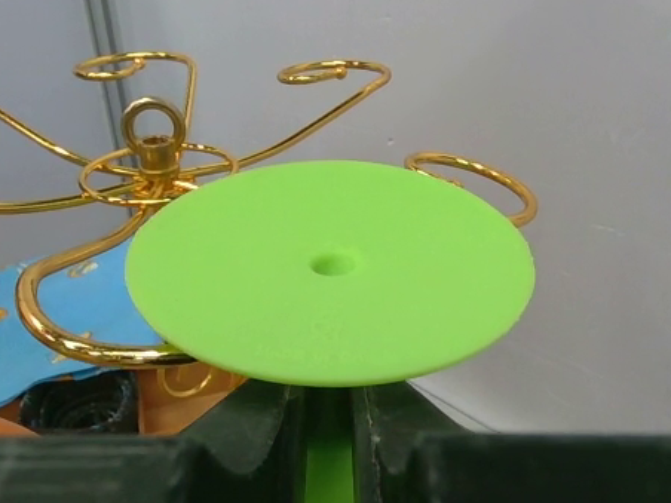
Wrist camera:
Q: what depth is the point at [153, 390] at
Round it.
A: Looks like 53 centimetres.
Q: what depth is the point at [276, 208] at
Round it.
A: Looks like 12 centimetres.
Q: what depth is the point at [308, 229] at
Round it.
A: Looks like 12 centimetres.
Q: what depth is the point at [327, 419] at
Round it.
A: Looks like 10 centimetres.
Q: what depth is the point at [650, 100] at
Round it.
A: Looks like 35 centimetres.
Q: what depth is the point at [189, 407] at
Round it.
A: Looks like 55 centimetres.
